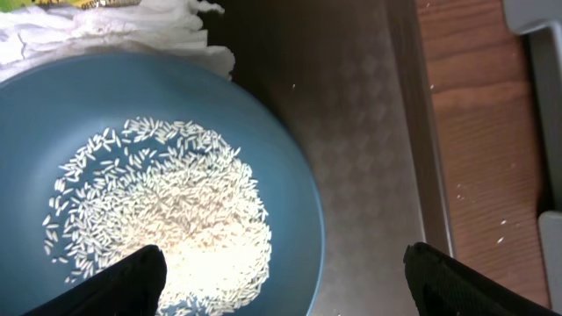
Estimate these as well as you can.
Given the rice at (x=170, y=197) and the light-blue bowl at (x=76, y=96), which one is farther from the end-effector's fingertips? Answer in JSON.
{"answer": "light-blue bowl"}

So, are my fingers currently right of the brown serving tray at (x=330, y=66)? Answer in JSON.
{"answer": false}

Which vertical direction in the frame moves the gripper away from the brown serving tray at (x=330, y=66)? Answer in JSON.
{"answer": "down"}

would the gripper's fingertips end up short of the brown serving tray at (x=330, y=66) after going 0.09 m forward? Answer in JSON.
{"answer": true}

